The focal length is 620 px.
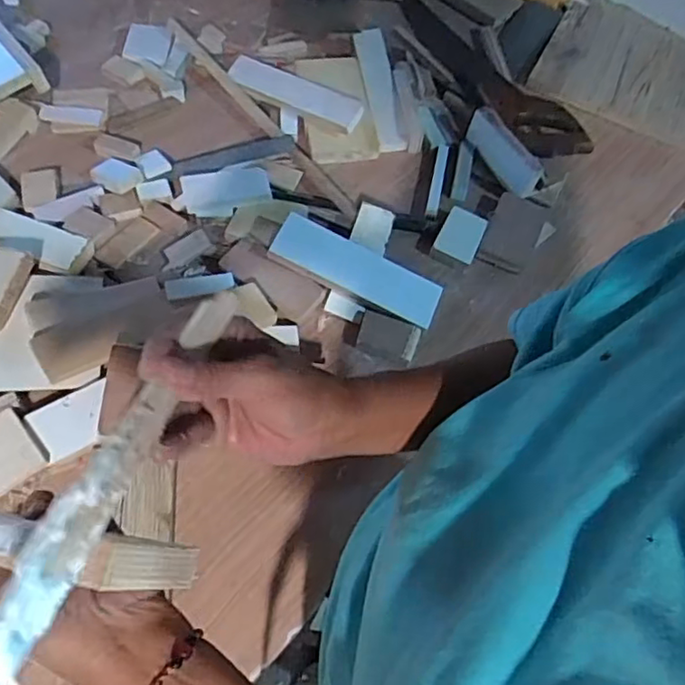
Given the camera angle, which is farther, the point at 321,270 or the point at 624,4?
the point at 624,4

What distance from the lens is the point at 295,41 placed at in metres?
0.92

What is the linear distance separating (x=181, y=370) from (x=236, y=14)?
860mm

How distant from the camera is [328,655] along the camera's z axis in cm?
39.5

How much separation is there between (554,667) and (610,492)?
6.9cm

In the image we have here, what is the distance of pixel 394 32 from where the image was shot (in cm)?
94.3

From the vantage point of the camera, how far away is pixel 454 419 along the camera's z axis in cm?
36.1

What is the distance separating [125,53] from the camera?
0.89 m

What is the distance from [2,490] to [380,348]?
0.40 m

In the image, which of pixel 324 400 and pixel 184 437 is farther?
pixel 324 400

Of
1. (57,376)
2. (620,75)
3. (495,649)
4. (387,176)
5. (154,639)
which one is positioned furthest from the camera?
(620,75)

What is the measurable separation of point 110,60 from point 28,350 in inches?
19.49

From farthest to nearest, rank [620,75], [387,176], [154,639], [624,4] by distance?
[624,4] → [620,75] → [387,176] → [154,639]

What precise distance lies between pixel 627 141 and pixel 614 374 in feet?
2.46

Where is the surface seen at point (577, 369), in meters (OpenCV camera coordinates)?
(0.114, 0.013, 0.303)

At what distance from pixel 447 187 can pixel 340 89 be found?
20.4cm

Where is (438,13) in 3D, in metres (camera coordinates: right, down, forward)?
(0.156, -0.534, 1.008)

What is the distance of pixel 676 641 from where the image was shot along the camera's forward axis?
19.8cm

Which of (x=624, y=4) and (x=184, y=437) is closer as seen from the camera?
(x=184, y=437)

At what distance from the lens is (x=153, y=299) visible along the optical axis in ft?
2.18

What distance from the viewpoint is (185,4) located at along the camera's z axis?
985 mm

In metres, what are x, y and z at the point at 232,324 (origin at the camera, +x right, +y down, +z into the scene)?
(-0.057, -0.009, 0.321)

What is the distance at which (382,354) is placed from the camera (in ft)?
2.29
